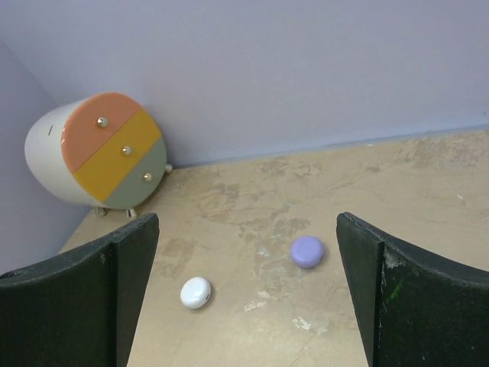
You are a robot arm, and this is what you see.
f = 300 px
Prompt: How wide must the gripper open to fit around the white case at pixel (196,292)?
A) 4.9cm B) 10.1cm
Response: A

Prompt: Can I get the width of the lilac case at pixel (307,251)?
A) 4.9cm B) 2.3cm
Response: A

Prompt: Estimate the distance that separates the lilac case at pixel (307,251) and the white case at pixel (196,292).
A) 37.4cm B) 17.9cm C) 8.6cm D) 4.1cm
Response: B

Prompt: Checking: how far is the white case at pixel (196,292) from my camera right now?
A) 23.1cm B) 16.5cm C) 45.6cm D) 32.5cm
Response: C

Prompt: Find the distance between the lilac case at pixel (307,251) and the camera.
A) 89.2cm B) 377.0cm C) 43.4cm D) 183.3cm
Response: C

